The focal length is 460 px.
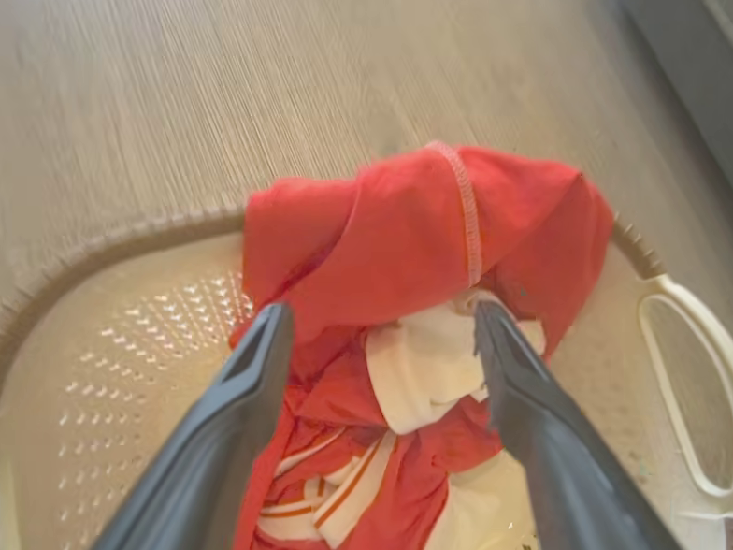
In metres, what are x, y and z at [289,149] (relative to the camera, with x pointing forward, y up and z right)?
(0.388, 0.107, -0.065)

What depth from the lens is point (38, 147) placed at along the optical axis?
1.141 feet

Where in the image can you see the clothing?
(409, 311)

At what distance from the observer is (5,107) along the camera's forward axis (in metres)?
0.351

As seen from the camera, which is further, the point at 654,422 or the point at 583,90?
the point at 583,90

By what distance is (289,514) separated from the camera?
282 mm

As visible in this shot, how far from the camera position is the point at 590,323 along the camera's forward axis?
0.823 feet

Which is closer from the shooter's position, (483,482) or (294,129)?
(483,482)

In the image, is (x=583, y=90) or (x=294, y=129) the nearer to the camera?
(x=294, y=129)

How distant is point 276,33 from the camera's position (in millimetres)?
419

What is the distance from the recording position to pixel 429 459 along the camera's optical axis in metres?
0.272

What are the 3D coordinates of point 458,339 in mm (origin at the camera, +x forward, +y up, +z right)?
(250, -35, 50)

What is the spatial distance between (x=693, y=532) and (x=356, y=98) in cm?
39.1

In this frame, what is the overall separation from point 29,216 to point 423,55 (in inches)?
14.28

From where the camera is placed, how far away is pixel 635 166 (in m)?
0.468

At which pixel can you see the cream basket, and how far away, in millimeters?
[112, 328], 202 millimeters

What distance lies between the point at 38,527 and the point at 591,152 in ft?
1.664

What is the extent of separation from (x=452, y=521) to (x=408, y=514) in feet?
0.166

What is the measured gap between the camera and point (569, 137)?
1.507 feet
